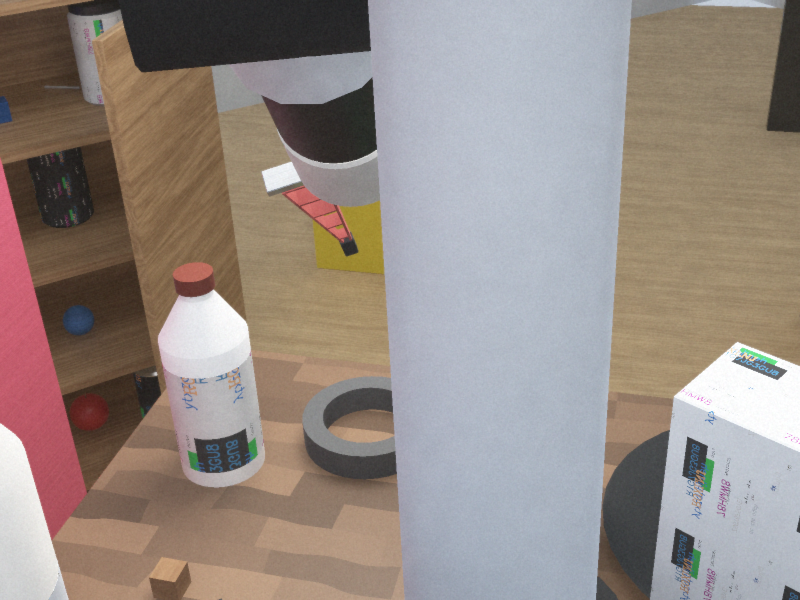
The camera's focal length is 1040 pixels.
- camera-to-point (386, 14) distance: 31 cm
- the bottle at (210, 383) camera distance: 79 cm
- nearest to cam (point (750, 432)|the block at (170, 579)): point (750, 432)
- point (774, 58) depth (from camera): 400 cm
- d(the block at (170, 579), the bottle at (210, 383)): 15 cm
